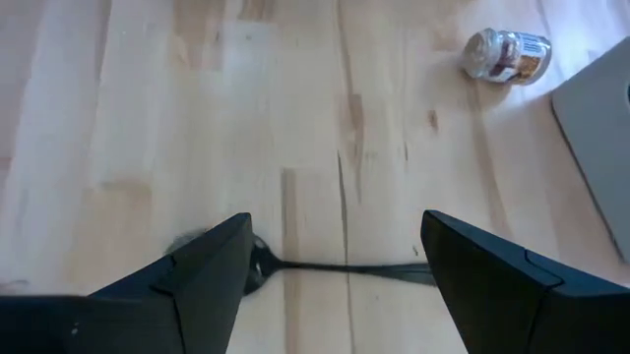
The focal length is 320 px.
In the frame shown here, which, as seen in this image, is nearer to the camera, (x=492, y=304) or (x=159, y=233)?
(x=492, y=304)

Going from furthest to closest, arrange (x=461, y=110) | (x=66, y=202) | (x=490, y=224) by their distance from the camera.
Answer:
(x=461, y=110), (x=490, y=224), (x=66, y=202)

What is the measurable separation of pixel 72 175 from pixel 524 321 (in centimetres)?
25.3

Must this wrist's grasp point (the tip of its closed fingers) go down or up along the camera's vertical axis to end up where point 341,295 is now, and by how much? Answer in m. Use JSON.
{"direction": "down", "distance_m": 0.064}

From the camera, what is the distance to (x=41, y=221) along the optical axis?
202 millimetres

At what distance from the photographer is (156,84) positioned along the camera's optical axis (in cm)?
23.8

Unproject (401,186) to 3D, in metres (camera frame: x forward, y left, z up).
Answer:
(0.246, -0.068, -0.009)

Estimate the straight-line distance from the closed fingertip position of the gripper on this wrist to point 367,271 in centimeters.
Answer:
12.8

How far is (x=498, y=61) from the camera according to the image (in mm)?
257

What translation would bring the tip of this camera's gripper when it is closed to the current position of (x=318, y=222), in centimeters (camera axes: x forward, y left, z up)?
(12.0, 0.7, -1.6)

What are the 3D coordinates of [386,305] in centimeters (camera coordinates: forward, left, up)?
(22.1, -5.1, -9.0)

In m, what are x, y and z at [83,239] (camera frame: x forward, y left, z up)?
(0.203, 0.147, -0.041)

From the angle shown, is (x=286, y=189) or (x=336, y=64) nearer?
(x=286, y=189)

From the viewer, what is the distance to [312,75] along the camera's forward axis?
26.0cm

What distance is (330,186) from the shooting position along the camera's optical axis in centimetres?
23.7

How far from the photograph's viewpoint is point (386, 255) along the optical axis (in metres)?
0.230

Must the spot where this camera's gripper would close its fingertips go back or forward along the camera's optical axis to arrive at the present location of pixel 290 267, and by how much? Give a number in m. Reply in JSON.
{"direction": "forward", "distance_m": 0.107}

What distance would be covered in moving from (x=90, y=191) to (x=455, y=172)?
0.267 meters

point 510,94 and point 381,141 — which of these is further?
point 510,94

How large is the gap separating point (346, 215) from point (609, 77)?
0.225 meters

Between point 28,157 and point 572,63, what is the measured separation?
0.463 meters

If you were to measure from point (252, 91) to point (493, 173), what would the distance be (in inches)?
8.12

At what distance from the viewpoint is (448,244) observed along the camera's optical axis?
3.79 inches

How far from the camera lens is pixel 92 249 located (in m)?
0.202

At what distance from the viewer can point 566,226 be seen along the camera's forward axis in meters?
0.259

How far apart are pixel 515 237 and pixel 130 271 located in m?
0.280

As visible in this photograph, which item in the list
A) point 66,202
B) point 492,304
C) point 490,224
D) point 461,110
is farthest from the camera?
point 461,110
